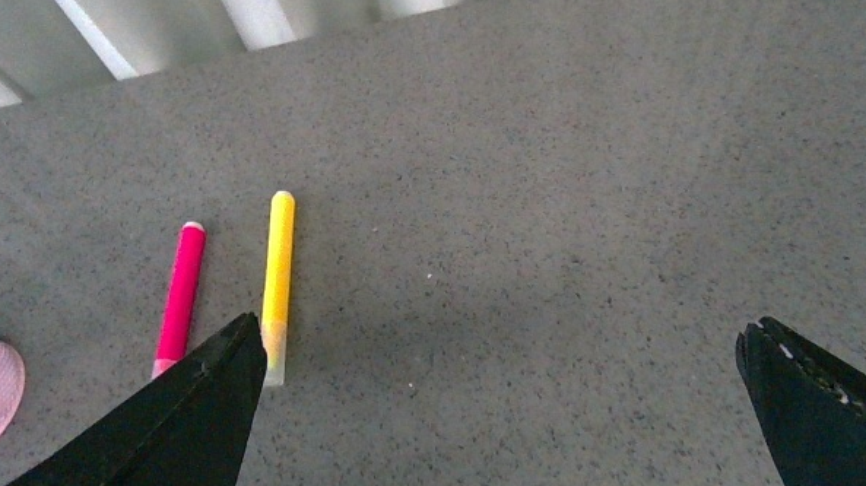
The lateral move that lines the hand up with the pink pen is 0.175 m left.
